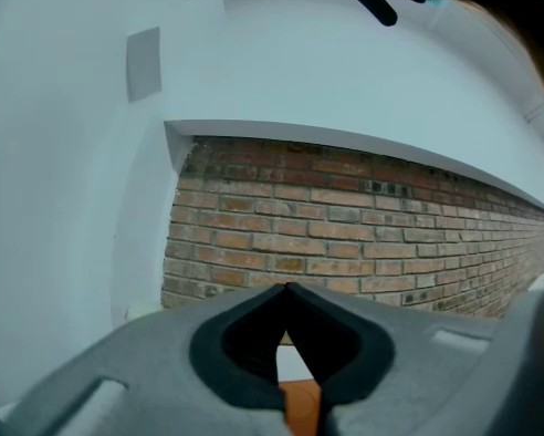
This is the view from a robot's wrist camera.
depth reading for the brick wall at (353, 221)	52.8 centimeters
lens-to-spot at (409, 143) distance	41.4 centimeters
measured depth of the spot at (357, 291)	49.0 centimeters
